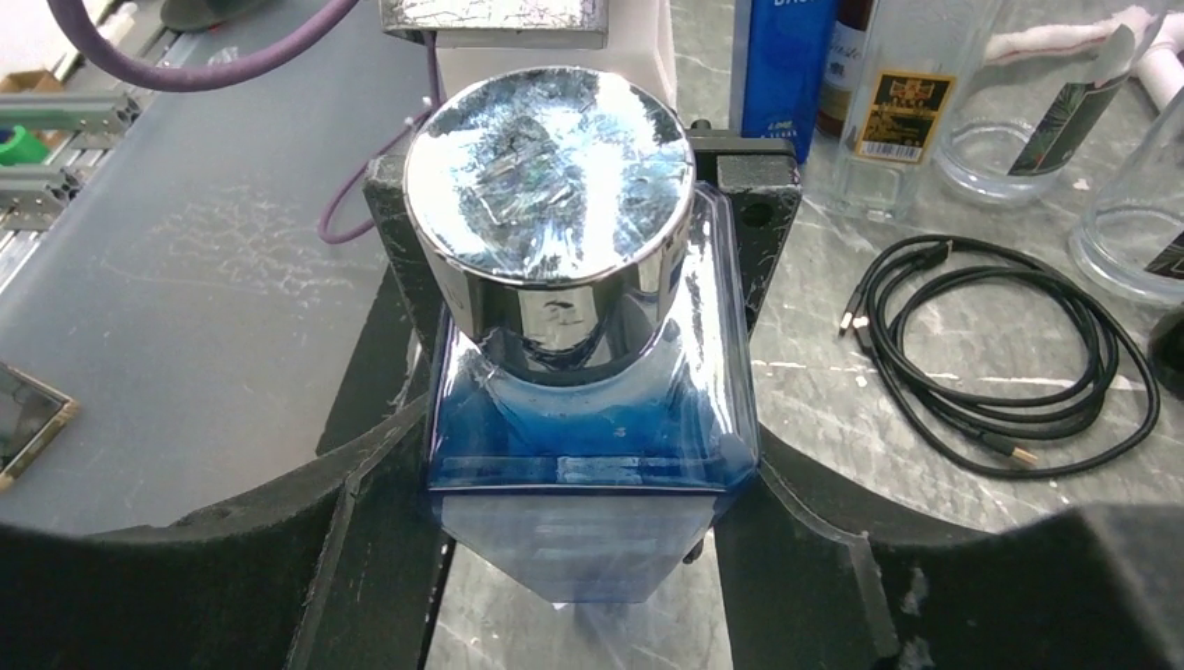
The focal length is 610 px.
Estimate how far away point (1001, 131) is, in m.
0.442
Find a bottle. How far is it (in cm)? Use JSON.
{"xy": [594, 452], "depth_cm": 9.3}
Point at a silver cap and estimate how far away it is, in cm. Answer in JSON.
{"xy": [549, 182], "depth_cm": 7.9}
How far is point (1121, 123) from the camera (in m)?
0.501
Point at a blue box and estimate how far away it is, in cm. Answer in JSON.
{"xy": [767, 110], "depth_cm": 47.6}
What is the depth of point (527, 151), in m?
0.081
